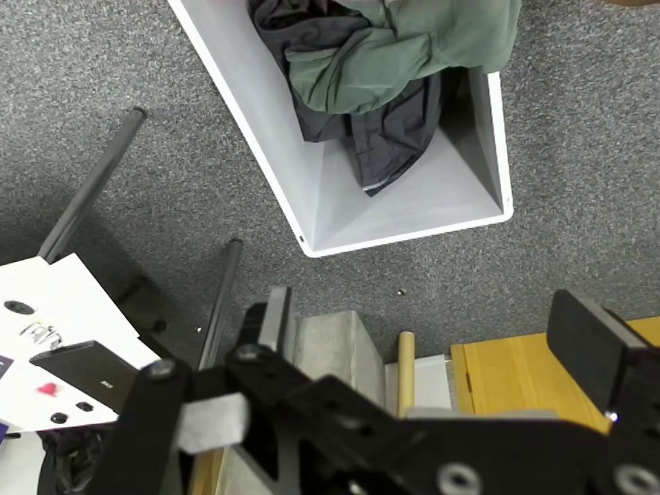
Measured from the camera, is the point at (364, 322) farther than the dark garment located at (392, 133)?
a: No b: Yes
b: Yes
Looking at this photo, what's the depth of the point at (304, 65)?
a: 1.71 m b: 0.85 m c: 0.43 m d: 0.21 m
b: 0.85 m
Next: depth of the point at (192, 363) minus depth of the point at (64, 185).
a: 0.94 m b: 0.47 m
a: 0.94 m
